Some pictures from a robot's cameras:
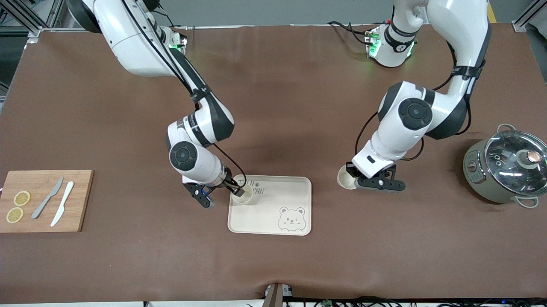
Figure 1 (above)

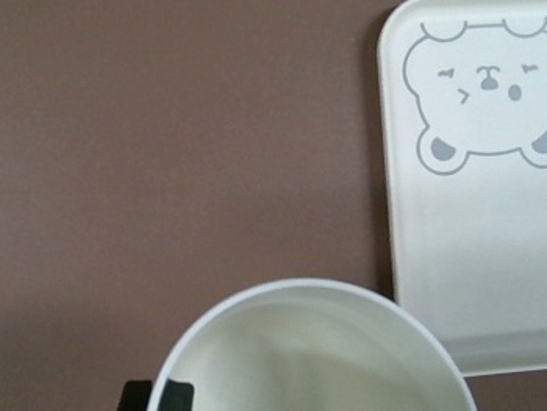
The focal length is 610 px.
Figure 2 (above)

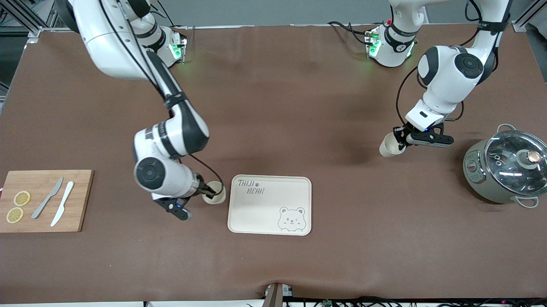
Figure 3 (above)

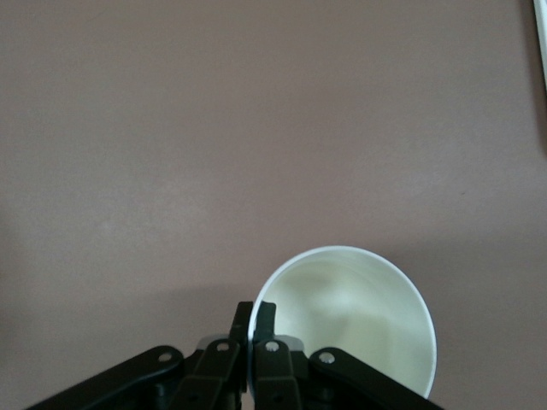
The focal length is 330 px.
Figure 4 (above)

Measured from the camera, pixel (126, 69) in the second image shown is thirty-four centimetres away.
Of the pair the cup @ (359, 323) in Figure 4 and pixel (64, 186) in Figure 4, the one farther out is pixel (64, 186) in Figure 4.
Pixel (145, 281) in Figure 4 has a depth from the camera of thirty centimetres.
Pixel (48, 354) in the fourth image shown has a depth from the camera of twenty-nine centimetres.
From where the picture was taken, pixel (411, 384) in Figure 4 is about fifteen centimetres away.
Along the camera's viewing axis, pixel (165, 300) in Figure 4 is thirty centimetres out.
